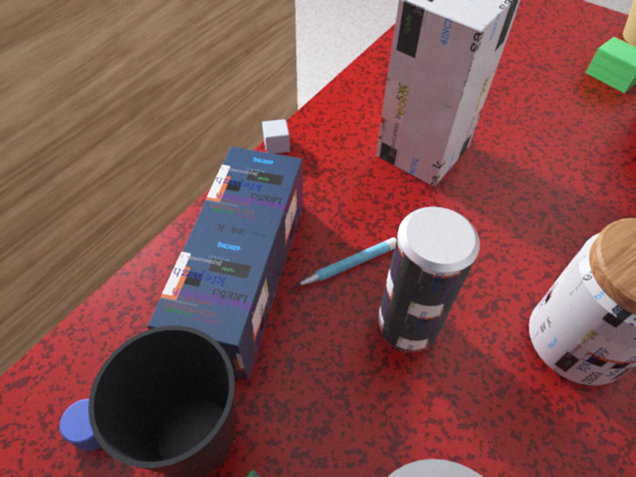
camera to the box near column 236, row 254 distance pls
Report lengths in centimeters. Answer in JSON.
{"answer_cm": 39.3}
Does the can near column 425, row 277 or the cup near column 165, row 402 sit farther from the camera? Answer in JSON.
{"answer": "cup"}
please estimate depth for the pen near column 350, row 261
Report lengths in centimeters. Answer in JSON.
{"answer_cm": 46.2}
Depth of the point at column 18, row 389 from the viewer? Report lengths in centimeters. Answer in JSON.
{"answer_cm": 39.9}
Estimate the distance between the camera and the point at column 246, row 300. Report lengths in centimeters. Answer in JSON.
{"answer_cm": 37.0}
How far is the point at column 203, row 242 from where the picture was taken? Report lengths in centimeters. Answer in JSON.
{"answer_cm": 40.0}
